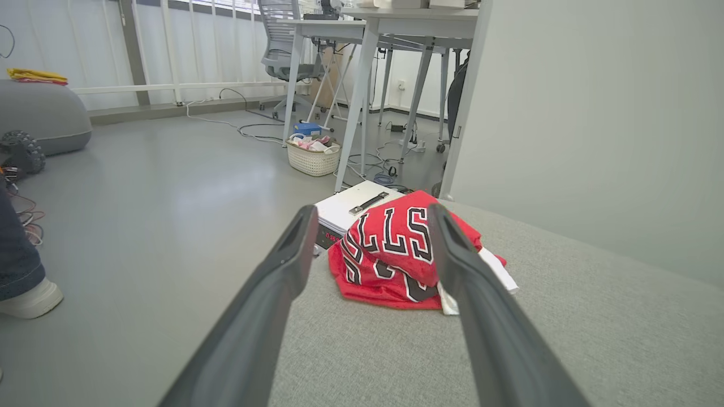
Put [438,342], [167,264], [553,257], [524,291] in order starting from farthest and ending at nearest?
[167,264] → [553,257] → [524,291] → [438,342]

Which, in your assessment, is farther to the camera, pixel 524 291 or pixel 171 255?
pixel 171 255

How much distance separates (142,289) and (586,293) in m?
0.978

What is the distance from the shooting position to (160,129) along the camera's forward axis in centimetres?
206.4

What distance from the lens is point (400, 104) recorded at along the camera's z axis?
3.060m

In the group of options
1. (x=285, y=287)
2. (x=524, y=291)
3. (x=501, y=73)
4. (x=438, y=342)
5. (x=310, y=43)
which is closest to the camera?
(x=285, y=287)

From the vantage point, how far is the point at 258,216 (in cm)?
110.3

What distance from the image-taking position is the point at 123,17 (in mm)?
1844

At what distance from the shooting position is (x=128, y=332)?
62.1 cm

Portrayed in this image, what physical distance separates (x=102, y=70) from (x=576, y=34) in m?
2.719

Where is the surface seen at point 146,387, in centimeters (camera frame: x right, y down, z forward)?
(-42.8, 38.5, 52.4)

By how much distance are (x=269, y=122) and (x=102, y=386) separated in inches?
86.45

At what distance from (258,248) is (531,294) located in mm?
817

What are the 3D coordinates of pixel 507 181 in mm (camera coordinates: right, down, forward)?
(383, -35, 722)

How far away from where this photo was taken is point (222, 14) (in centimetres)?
236.0

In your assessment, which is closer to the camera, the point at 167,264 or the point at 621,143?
the point at 621,143

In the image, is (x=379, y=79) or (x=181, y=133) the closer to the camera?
(x=181, y=133)

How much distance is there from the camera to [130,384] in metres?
0.523

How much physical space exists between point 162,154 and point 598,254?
2.000m

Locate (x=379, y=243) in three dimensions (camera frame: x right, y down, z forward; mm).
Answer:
(19, 53, 298)

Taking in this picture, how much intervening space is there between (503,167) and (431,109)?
2.517 m

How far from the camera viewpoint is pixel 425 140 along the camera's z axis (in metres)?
2.387

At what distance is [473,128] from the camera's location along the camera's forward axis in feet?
2.409
